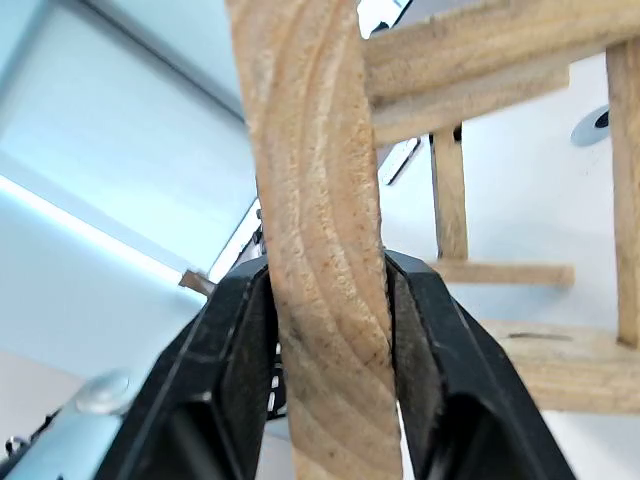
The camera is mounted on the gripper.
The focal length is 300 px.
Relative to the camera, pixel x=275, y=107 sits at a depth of 73 mm.
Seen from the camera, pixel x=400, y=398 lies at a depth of 71 mm.
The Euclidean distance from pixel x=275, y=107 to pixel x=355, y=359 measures 65 mm.
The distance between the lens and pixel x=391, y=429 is 78 mm.
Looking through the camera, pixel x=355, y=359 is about 76 mm away.
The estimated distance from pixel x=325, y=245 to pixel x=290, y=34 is 50 mm.
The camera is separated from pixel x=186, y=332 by 59 mm.
